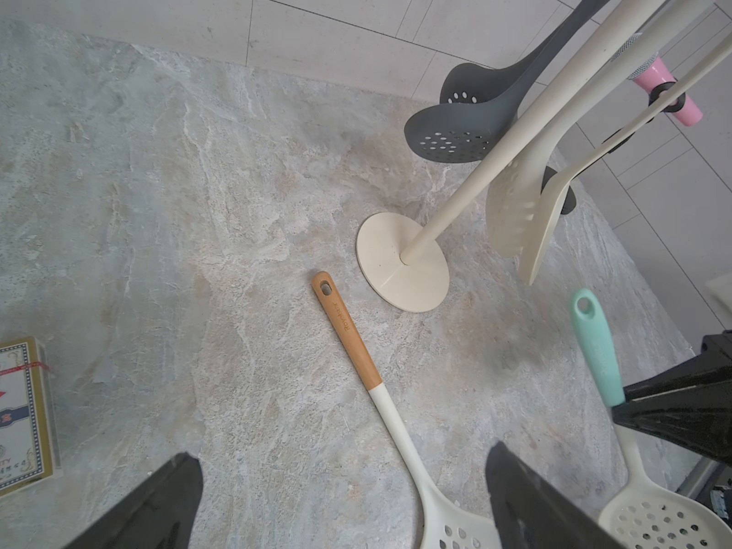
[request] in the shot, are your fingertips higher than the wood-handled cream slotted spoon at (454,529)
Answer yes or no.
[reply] Yes.
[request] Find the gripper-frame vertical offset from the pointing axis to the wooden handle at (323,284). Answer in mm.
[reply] Move 55 mm down.
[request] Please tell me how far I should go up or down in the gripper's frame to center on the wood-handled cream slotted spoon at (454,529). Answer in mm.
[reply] It's 222 mm down.
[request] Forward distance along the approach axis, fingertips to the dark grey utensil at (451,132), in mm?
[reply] I'd say 240 mm.
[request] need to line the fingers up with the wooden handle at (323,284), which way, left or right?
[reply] From what I can see, left.
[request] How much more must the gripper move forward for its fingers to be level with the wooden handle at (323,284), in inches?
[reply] Something like 8.9 in.
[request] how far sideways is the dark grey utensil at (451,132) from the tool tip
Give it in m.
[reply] About 0.094 m right, I think.
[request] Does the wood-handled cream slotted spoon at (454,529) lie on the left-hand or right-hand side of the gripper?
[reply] Confirmed: right.
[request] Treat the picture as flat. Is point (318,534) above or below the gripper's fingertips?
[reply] Point (318,534) appears below the gripper's fingertips in the picture.
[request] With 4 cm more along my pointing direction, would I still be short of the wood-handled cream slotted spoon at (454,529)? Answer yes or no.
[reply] Yes.
